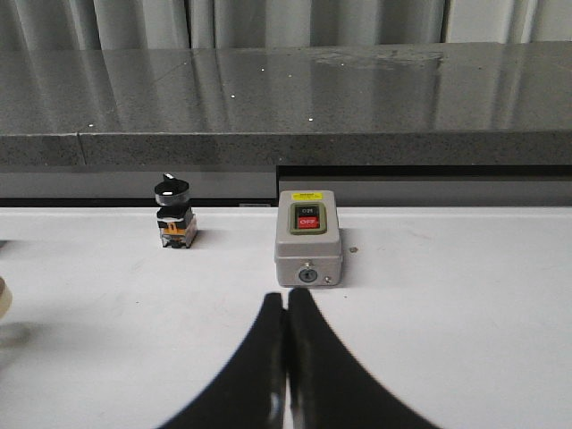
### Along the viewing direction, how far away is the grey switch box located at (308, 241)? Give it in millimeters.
approximately 375 mm

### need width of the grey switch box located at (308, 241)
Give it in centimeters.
approximately 5.5 cm

